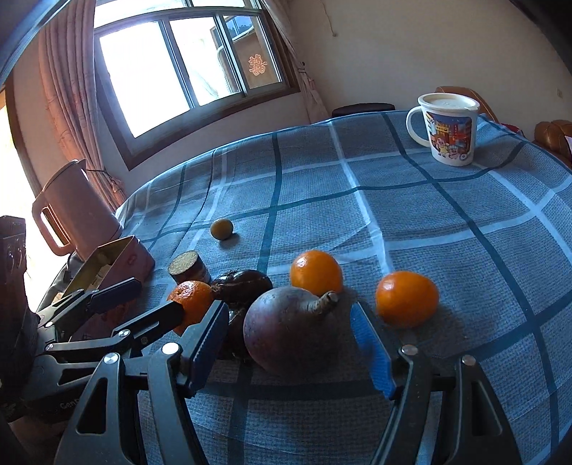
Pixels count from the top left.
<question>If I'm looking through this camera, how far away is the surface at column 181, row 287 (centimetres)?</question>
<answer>Approximately 15.3 cm.</answer>
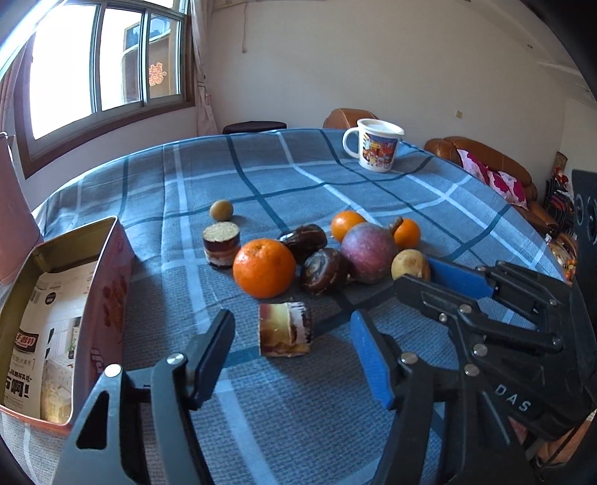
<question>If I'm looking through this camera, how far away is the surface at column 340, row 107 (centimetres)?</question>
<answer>Approximately 201.8 cm.</answer>
